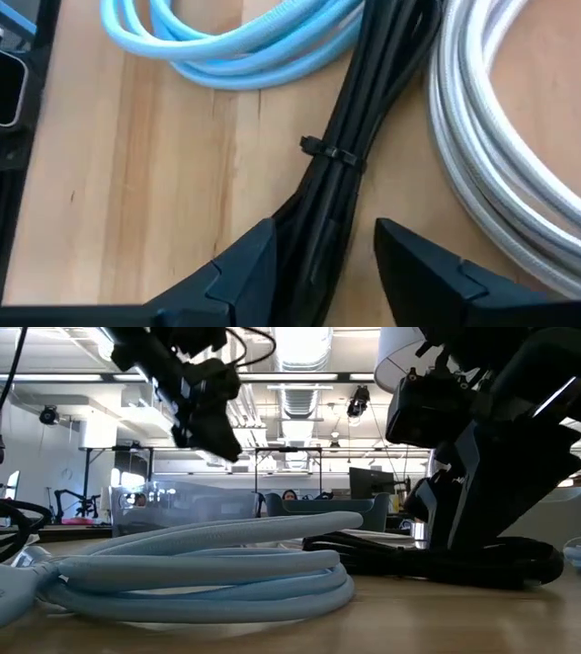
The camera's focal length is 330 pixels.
- Estimate the straight-line distance from the gripper tips to the white coil at pixel <515, 183>. Answer in inches. Reply in plain English.
- 2.1 inches.
- Estimate the straight-line distance from the gripper tips to the light-blue coil at pixel <232, 40>. Answer in inches. Reply in plain English.
- 3.1 inches.
